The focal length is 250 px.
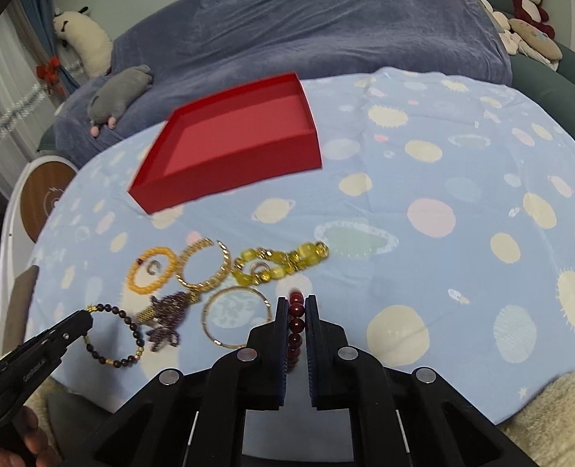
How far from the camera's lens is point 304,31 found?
2.905 feet

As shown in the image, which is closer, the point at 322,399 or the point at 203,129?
the point at 322,399

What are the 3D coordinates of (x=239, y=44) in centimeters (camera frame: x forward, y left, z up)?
(97.0, 24.6, 93.2)

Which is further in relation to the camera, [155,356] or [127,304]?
[127,304]

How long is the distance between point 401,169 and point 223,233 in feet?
0.66

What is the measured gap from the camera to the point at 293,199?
0.839 ft

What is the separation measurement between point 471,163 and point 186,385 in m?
0.33

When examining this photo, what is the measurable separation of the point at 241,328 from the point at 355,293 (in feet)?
0.30

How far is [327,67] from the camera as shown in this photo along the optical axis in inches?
29.95

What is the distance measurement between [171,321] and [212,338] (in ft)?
0.14

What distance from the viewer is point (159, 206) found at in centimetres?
29.7

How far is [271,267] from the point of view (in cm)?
21.4

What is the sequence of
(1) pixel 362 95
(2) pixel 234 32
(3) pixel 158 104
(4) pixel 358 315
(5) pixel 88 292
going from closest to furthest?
(4) pixel 358 315 < (5) pixel 88 292 < (1) pixel 362 95 < (3) pixel 158 104 < (2) pixel 234 32

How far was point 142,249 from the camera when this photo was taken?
27.1cm

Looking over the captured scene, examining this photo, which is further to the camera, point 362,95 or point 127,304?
point 362,95

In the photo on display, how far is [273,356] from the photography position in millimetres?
75

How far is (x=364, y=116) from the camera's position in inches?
12.78

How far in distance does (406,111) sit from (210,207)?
0.31 m

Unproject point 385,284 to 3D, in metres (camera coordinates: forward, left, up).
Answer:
(0.180, -0.075, -0.039)

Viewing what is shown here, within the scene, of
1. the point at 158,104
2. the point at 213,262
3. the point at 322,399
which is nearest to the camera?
the point at 322,399

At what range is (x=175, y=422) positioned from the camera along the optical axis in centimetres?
4.7

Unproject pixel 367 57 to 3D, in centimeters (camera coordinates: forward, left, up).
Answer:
(72.3, -28.2, 64.7)

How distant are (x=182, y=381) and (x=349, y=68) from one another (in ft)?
3.21
